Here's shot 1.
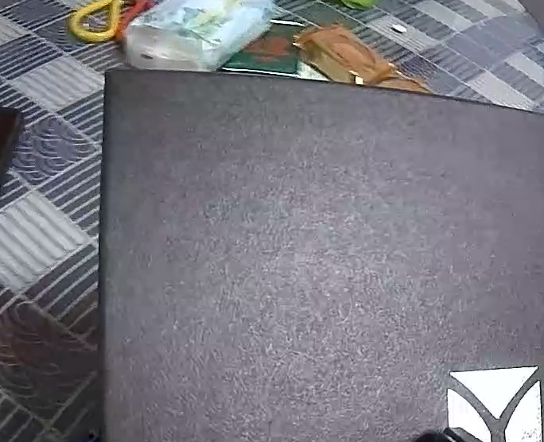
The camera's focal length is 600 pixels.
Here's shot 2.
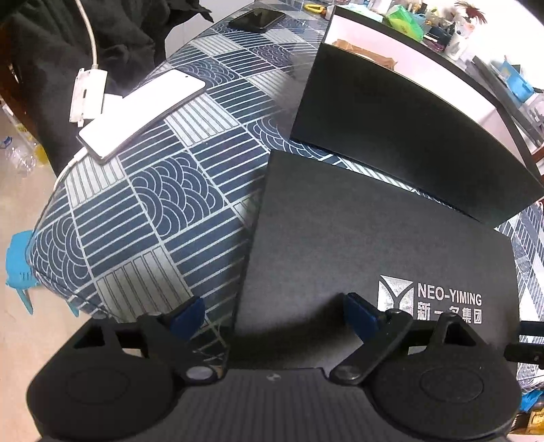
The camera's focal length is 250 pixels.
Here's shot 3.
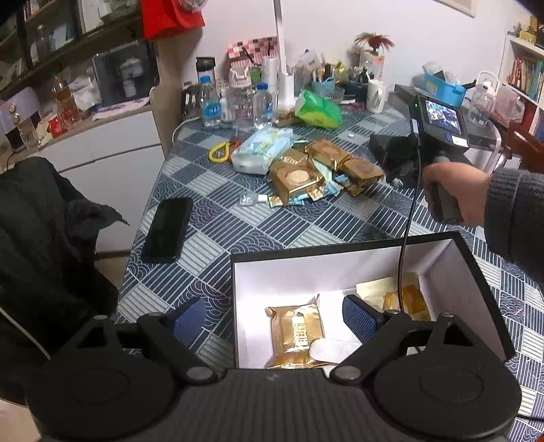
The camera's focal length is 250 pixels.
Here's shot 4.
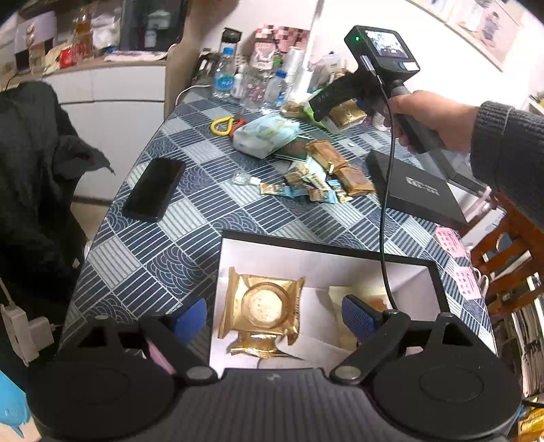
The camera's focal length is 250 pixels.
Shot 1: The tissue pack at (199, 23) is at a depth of 53.3 centimetres.
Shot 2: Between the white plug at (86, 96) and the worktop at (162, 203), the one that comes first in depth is the worktop.
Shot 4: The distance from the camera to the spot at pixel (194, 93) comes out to 69.9 centimetres.
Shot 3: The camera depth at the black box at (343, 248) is 28.6 centimetres.
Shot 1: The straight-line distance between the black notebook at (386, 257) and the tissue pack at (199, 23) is 43.8 centimetres.
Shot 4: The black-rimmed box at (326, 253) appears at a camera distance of 30.1 centimetres.
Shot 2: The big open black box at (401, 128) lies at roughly 19.1 centimetres from the camera.
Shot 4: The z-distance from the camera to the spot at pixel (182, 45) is 65.4 centimetres.
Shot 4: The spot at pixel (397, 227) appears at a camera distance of 53.0 centimetres.
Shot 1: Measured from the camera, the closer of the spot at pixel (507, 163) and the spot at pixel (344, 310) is the spot at pixel (344, 310).
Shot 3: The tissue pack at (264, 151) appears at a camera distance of 51.2 centimetres.
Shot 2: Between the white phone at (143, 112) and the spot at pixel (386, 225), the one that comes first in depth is the spot at pixel (386, 225).
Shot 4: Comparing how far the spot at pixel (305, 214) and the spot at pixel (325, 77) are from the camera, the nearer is the spot at pixel (305, 214).
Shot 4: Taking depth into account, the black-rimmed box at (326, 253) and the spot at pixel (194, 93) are 70.6 centimetres apart.
